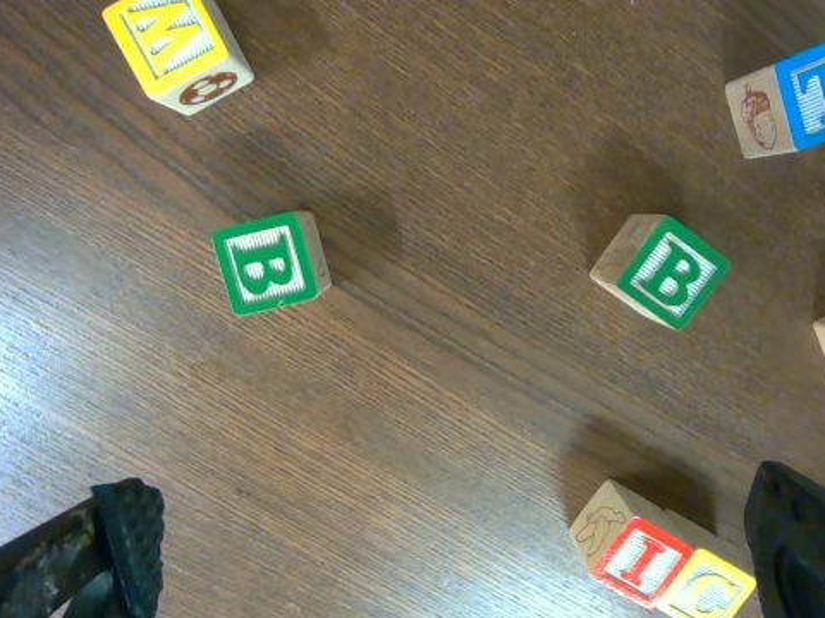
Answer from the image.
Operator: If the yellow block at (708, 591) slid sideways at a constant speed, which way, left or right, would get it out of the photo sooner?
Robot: right
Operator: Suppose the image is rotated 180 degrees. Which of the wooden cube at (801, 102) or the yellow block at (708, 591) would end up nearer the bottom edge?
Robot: the wooden cube
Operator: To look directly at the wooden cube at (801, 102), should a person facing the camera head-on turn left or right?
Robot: left
